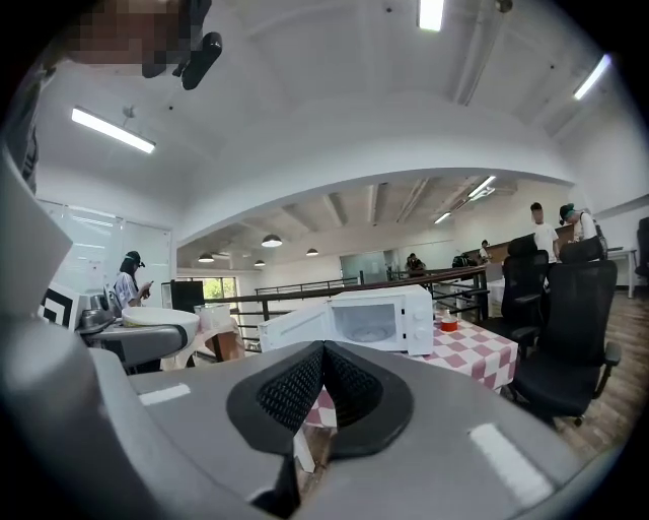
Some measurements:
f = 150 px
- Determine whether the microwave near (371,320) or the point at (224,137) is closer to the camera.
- The microwave near (371,320)
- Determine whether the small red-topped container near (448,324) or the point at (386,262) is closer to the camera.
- The small red-topped container near (448,324)
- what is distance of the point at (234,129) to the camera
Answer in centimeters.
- 183 cm
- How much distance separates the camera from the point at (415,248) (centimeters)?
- 548 cm
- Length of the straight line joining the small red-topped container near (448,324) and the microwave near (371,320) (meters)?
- 0.43 m
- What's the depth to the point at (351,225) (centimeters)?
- 639 cm
